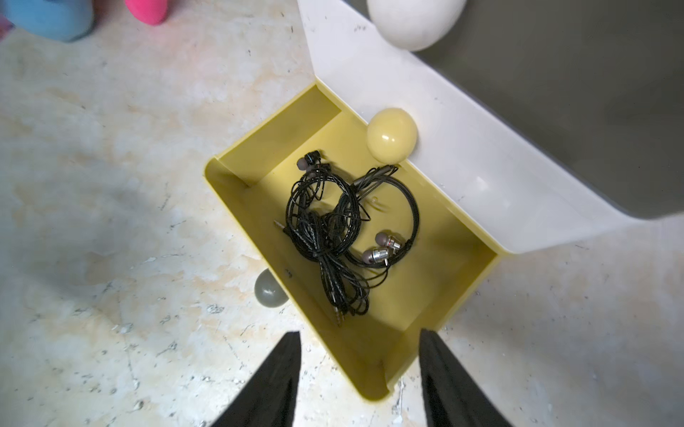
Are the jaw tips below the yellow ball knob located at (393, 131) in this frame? yes
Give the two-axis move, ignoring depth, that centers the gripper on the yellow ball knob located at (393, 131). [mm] right by 19 and up by 66
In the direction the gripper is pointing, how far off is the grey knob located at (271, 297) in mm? 65
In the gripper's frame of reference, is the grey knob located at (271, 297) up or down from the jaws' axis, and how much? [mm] down by 43
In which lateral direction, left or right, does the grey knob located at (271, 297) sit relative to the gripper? left
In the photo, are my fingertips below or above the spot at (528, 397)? above
